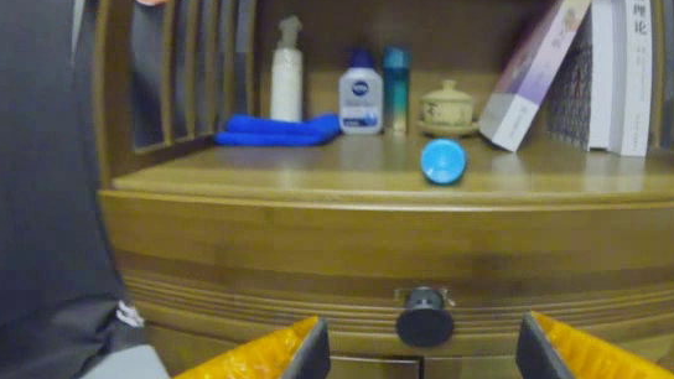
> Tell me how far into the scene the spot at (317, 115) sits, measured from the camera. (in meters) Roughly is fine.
It's about 0.63m away.
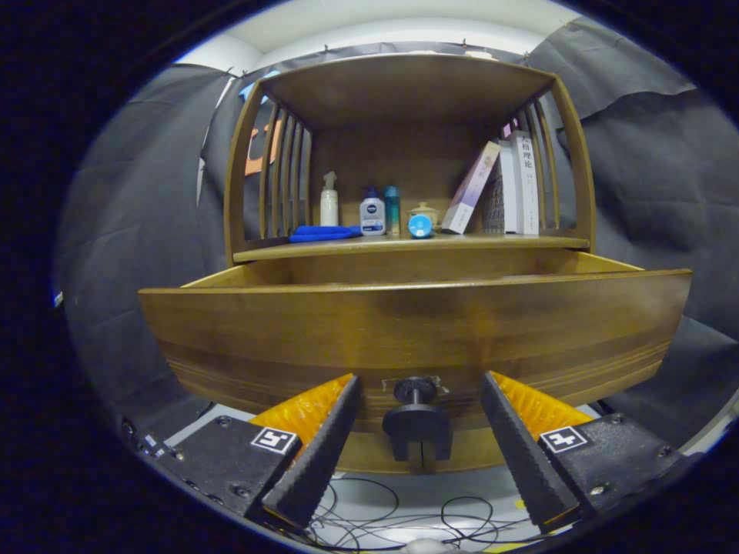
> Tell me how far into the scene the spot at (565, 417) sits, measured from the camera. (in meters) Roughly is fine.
It's about 0.06m away.
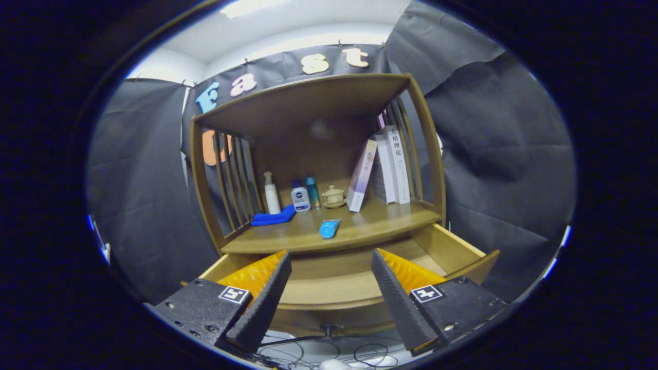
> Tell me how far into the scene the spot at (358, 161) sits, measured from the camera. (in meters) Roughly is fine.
It's about 0.58m away.
